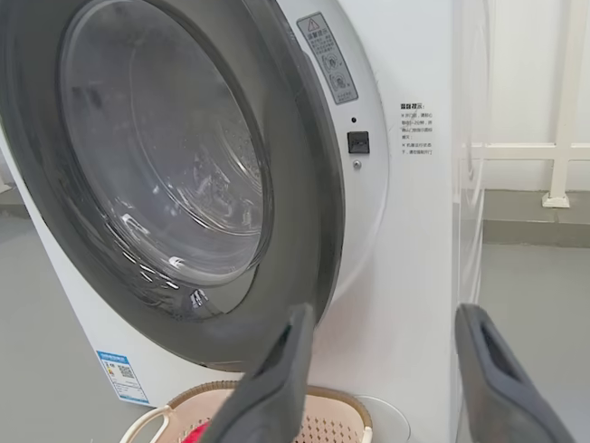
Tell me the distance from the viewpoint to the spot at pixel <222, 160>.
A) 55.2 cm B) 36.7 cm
A
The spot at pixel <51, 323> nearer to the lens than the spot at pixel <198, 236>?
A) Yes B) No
B
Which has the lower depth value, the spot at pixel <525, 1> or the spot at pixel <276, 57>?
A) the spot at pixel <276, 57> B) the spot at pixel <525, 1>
A
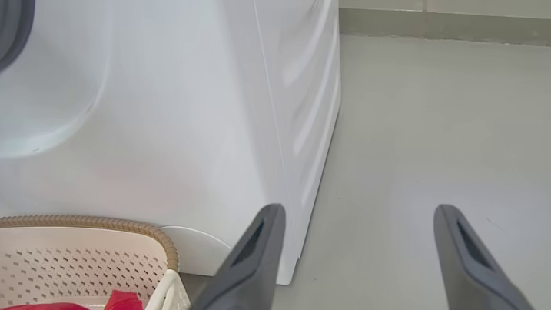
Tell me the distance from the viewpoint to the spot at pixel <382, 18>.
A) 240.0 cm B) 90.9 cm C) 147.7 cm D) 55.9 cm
B
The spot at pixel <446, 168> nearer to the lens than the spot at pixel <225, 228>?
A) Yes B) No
B
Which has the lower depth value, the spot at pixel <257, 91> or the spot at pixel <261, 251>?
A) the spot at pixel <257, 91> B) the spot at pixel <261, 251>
B
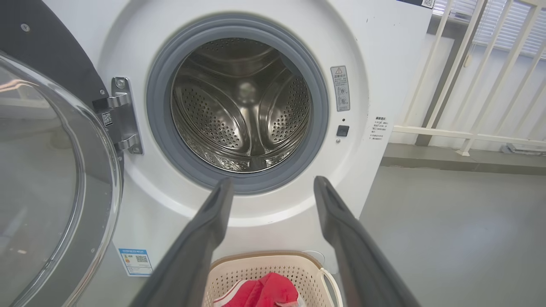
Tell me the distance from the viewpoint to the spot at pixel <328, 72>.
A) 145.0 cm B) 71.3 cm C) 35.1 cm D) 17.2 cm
C
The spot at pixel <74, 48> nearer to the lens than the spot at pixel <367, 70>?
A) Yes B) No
A
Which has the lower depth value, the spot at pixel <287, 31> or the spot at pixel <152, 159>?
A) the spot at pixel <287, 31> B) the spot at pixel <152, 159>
A
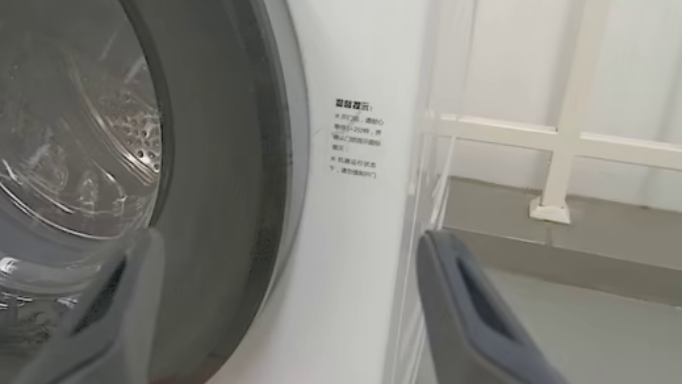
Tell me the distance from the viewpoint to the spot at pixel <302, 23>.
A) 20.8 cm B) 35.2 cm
B
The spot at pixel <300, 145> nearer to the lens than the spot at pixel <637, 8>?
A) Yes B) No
A
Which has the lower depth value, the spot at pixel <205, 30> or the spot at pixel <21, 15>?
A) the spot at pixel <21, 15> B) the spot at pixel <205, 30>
B
